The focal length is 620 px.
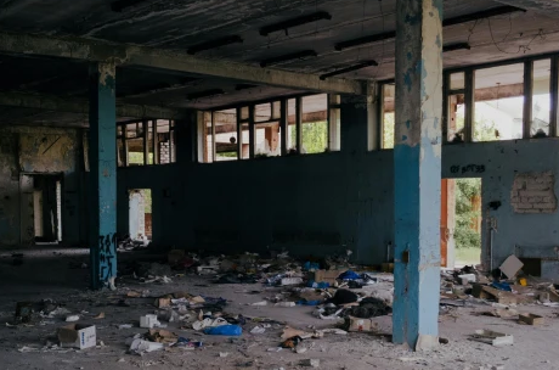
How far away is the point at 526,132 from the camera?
41.2 ft

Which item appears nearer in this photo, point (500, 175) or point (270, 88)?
point (500, 175)

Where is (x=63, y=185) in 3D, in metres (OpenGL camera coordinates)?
(-8.06, -0.01, -22.50)

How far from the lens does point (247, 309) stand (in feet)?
29.5

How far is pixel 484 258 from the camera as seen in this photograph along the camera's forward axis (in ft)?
42.7

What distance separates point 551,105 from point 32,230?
17.1 m

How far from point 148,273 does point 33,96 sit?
6.35 m

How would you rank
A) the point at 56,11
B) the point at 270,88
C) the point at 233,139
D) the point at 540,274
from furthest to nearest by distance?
the point at 233,139
the point at 270,88
the point at 540,274
the point at 56,11

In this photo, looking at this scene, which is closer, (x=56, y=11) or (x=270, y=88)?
(x=56, y=11)

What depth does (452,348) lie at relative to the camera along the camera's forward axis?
675 cm

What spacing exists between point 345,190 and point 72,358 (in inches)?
397

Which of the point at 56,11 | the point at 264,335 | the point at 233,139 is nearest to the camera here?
the point at 264,335

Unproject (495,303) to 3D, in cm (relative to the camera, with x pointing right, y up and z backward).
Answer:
(327, -182, -983)

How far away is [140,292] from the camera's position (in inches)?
410

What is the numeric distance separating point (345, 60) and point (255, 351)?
7.89 meters

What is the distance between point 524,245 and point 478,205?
1030cm

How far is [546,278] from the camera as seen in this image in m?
12.2

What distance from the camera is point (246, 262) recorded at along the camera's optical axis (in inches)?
577

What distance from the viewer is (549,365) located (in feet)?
20.3

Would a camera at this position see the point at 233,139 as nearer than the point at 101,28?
No

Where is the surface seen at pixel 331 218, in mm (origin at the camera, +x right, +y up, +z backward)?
(1257, -842, -15642)

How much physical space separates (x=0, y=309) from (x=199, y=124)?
36.0 ft

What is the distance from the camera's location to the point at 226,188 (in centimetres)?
1798
